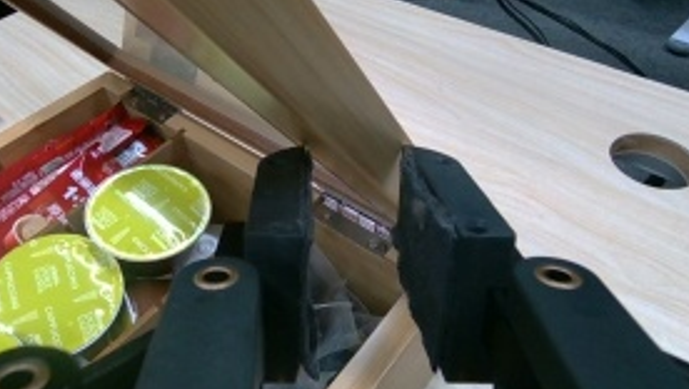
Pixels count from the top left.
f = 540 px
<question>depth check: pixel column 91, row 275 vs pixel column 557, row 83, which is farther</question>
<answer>pixel column 557, row 83</answer>
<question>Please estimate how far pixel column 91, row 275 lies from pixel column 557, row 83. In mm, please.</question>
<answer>341</answer>
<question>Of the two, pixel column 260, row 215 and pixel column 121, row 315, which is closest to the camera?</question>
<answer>pixel column 260, row 215</answer>
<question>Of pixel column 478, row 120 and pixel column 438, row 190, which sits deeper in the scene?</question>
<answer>pixel column 478, row 120</answer>
